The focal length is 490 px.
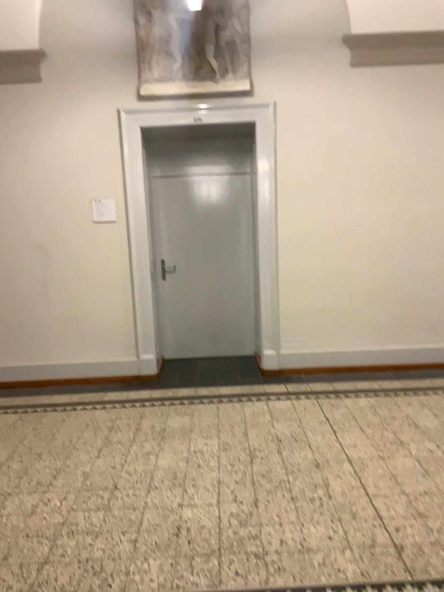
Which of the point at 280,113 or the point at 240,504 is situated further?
the point at 280,113

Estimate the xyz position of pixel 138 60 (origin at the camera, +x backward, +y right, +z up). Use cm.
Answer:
(-430, -72, 200)

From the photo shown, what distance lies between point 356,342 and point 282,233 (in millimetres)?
1261

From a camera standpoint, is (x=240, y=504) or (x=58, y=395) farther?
(x=58, y=395)

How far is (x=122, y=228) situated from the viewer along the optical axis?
4.53m

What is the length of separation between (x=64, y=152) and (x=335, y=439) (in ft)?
10.9

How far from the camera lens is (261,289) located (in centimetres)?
462

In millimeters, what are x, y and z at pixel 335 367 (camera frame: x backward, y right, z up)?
(-4727, 1096, -750)

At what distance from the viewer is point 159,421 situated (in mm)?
3803

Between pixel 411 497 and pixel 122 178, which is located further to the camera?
pixel 122 178

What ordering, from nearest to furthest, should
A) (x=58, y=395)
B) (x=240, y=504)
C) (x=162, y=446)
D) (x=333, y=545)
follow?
(x=333, y=545)
(x=240, y=504)
(x=162, y=446)
(x=58, y=395)

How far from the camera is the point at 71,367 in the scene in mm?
4695

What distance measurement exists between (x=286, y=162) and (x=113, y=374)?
2.56 m

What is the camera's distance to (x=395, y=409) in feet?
12.4

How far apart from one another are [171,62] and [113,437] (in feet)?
10.3

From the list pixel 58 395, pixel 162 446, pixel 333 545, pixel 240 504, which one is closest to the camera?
pixel 333 545

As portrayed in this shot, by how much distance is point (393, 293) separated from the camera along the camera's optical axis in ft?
15.2

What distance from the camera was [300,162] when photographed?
4.48m

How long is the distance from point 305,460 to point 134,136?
10.1 ft

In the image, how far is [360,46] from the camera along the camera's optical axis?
4.32 metres

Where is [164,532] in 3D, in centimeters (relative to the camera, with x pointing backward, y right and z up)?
(-242, -28, -119)

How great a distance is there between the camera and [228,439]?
3.40m

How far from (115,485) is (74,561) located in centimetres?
64
